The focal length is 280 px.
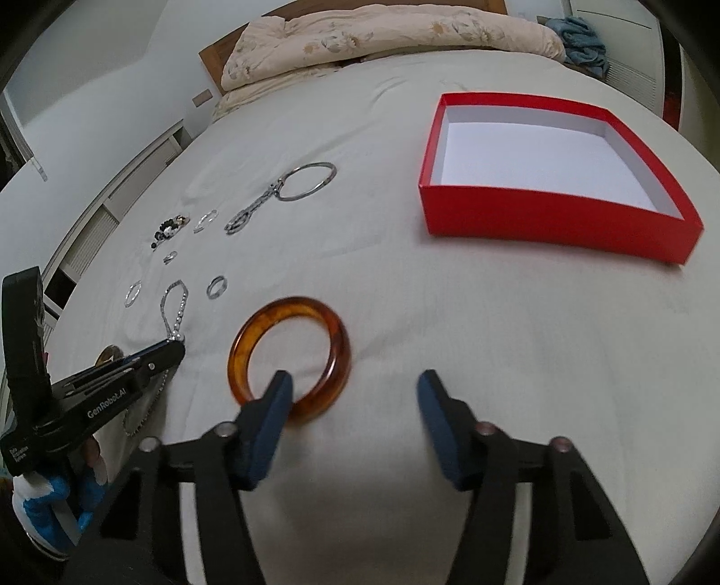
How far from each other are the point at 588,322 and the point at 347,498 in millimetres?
134

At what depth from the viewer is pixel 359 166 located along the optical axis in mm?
232

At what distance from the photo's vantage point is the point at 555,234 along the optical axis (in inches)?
4.68

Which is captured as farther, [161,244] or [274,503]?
[161,244]

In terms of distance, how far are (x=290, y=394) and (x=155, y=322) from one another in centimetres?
17.8

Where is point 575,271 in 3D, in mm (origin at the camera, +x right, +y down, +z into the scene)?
(118, -17, 113)

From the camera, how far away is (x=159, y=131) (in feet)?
3.90

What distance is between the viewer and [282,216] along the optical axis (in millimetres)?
221

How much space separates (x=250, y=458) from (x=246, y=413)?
21mm

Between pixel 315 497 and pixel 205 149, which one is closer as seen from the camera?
pixel 315 497

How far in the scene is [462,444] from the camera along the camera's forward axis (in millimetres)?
69

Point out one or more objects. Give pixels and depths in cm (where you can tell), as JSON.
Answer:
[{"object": "red box", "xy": [553, 211], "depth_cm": 10.8}, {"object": "amber bangle", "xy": [290, 355]}]

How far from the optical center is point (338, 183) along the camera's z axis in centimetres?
22.4

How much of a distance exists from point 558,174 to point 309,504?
0.26 m

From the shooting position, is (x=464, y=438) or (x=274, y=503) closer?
(x=464, y=438)

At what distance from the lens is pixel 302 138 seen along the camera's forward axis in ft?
1.12

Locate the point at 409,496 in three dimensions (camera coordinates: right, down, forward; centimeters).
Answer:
(2.1, 7.4, 8.6)

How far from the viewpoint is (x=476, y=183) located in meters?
0.17
